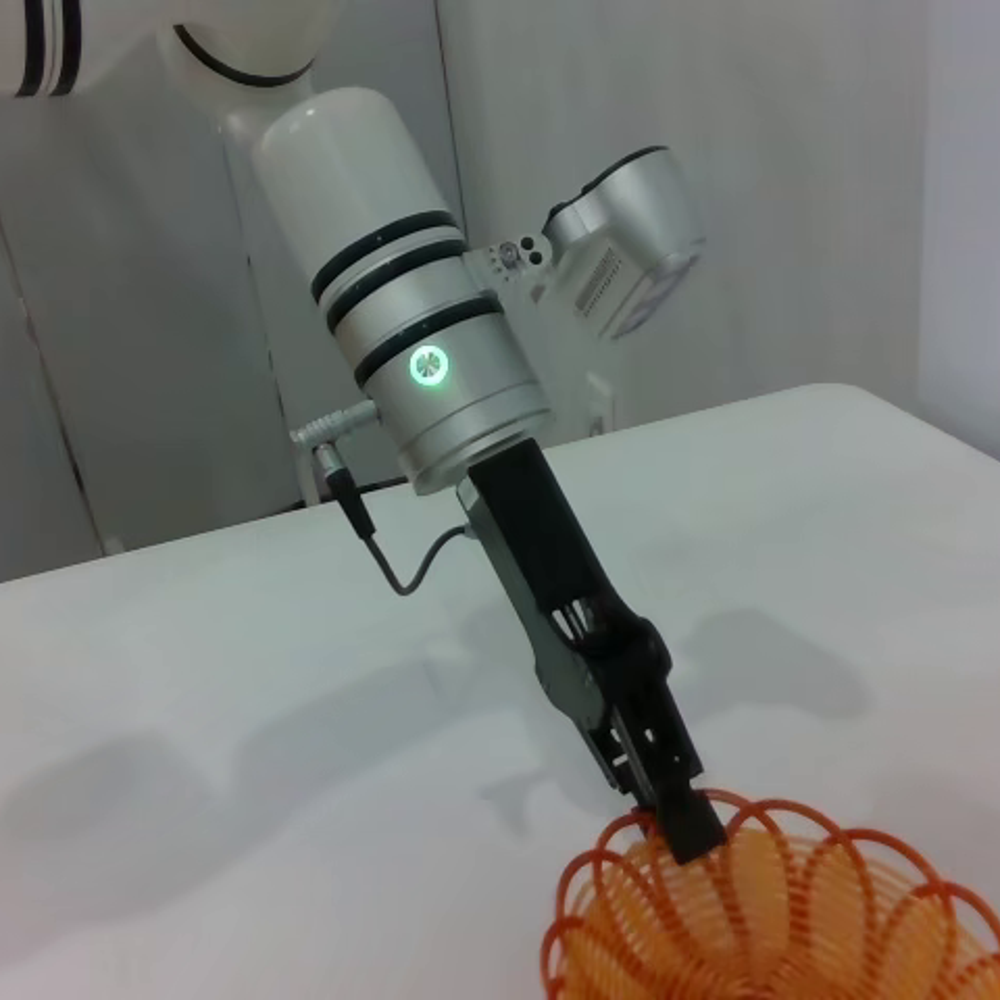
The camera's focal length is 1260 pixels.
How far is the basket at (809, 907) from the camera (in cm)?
39.6
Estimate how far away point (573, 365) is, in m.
1.891
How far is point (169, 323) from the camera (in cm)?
209.8
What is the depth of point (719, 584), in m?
0.664
